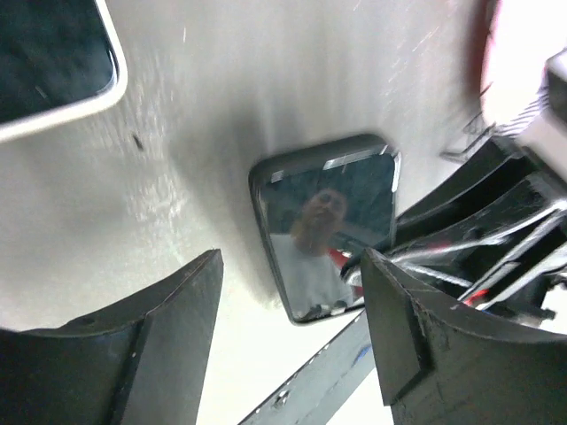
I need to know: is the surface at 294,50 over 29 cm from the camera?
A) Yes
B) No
B)
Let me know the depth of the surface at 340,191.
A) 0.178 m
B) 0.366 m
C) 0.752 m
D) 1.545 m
A)
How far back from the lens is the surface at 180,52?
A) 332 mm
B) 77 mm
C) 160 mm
C)
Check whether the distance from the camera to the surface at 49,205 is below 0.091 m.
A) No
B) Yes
A)
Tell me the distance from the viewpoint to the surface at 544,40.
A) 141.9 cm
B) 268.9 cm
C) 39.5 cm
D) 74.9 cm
C)
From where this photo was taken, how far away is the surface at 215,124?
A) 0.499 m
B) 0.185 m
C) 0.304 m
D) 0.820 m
B)
